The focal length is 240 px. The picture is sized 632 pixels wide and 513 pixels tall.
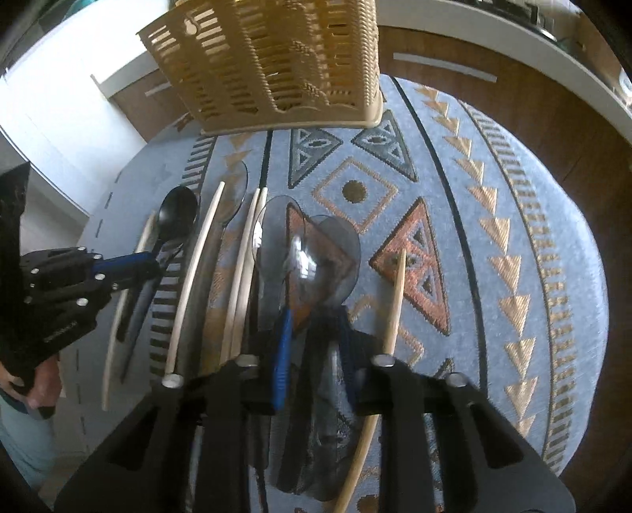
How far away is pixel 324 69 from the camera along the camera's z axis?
0.440 ft

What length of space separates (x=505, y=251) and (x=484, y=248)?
1.8cm

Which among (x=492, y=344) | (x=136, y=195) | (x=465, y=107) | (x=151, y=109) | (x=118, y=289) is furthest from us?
(x=151, y=109)

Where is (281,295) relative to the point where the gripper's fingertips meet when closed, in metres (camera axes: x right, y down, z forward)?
(-0.021, -0.014, 0.010)

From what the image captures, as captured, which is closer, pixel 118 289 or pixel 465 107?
pixel 118 289

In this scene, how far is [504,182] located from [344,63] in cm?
14.8

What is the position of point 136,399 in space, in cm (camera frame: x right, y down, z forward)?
(-14.1, 11.2, 12.7)

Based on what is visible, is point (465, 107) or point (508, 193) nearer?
point (508, 193)

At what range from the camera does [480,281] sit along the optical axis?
0.121 metres

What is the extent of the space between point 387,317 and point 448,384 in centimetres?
6.2

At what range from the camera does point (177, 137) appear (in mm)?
233

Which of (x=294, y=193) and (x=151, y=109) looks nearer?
(x=294, y=193)

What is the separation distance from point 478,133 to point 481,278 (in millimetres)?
137

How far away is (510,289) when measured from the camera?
11.4cm

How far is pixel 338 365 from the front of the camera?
120mm

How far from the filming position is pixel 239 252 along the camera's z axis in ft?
0.499

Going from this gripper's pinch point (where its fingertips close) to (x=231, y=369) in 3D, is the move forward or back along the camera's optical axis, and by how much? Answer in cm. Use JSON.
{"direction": "back", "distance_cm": 5.5}

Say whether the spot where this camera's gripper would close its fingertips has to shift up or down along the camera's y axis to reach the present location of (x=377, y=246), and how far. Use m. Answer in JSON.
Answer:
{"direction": "up", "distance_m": 0.043}

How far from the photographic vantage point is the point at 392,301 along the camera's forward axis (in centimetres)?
12.6

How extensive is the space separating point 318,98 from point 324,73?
2.5 cm

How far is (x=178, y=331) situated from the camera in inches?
5.44

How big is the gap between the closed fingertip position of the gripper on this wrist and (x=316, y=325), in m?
0.001

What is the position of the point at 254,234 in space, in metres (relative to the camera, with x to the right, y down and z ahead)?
(-0.039, -0.014, 0.154)

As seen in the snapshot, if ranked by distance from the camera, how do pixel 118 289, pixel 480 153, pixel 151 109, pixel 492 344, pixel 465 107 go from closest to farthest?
pixel 492 344 < pixel 118 289 < pixel 480 153 < pixel 465 107 < pixel 151 109

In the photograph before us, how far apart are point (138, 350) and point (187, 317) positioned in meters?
0.060

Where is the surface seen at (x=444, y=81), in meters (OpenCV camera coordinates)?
(0.175, -0.236, 0.229)

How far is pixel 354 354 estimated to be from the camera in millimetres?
83
